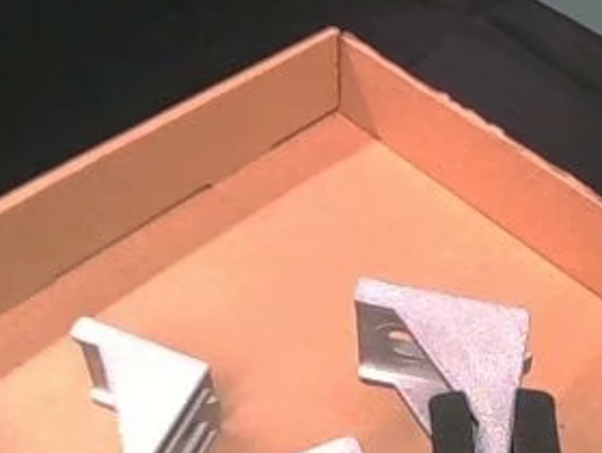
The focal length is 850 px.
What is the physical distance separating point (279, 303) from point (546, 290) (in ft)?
0.305

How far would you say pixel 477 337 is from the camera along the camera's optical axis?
16.5 cm

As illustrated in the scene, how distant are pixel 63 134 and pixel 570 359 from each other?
212mm

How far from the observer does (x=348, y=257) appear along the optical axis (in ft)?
1.001

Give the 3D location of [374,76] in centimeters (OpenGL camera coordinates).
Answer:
(2.8, 5.8, -32.6)

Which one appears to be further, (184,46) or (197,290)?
(184,46)

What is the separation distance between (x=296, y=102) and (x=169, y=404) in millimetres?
145

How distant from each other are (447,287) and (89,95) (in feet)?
0.566

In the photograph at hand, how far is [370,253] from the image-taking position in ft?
1.005

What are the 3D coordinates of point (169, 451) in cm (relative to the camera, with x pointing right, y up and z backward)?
(-3.2, -5.6, -22.8)

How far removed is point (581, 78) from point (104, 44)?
0.215 metres

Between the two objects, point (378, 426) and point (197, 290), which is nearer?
point (378, 426)

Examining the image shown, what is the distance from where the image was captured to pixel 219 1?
0.411 meters

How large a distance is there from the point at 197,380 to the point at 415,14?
0.237 meters

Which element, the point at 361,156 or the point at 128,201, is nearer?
the point at 128,201

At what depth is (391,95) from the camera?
1.060 ft

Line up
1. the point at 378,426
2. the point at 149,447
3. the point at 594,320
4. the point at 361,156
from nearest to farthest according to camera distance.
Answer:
the point at 149,447 → the point at 378,426 → the point at 594,320 → the point at 361,156

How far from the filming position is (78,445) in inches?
10.31

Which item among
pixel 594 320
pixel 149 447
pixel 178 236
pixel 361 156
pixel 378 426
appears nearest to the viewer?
pixel 149 447

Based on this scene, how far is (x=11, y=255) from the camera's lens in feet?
0.923

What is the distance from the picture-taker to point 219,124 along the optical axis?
31.3cm

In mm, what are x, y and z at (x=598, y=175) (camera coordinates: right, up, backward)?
(121, 20, -333)

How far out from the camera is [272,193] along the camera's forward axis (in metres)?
0.325
